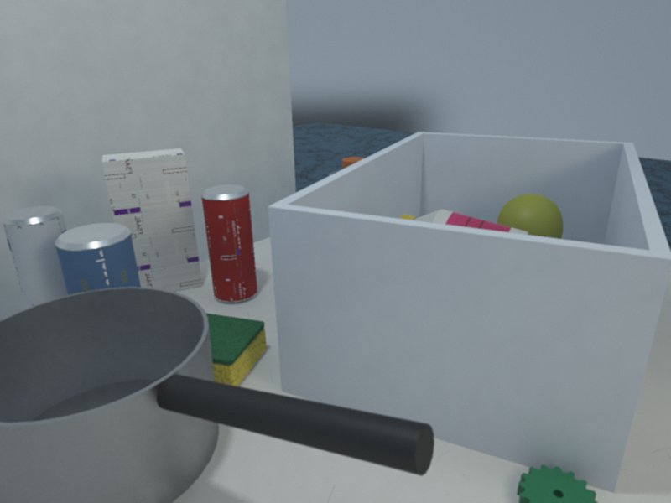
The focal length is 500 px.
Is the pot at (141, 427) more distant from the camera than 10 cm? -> Yes
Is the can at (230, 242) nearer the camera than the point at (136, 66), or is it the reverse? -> Between the point at (136, 66) and the can at (230, 242), the nearer to the camera turns out to be the can at (230, 242).
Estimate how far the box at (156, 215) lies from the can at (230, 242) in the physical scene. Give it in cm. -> The distance separating the can at (230, 242) and the box at (156, 215) is roughly 10.2 cm.
